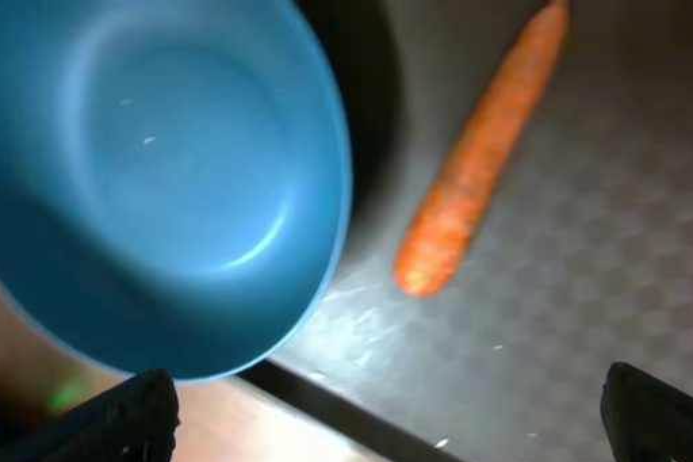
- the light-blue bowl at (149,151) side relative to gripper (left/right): Left
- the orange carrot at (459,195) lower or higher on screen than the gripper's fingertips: Higher
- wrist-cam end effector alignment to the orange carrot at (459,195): 33 mm to the right / 11 mm up
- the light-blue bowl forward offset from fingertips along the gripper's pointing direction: 161 mm
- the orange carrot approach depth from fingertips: 106 mm
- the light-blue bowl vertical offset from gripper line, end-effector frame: 18 mm up
